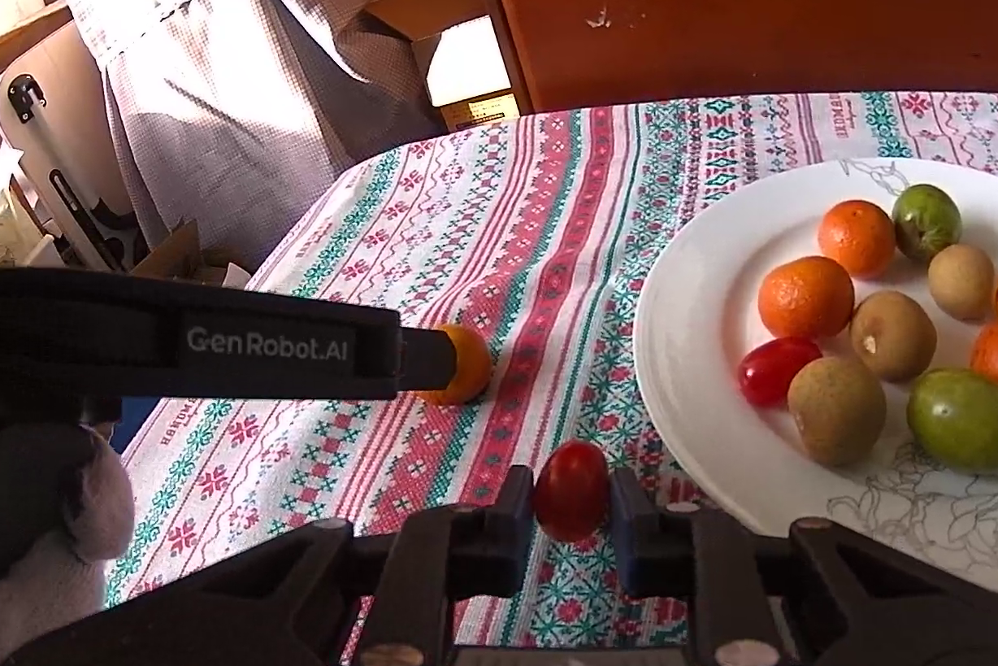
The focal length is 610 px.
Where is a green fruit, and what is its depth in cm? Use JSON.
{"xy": [962, 417], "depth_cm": 13.2}
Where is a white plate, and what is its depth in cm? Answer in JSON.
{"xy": [745, 461], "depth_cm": 16.0}
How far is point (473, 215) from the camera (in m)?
0.33
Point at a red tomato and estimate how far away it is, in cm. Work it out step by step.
Location: (569, 498)
Edge pixels: (570, 441), (570, 541)
Span in pixels = 541 - 441 = 100 px
True span ~ 2.3 cm
Depth = focal length * true span / span in pixels = 610 * 2.3 / 100 = 14.0 cm
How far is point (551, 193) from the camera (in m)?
0.32
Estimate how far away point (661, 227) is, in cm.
26.8
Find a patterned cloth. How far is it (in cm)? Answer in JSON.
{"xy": [528, 230], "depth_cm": 30.1}
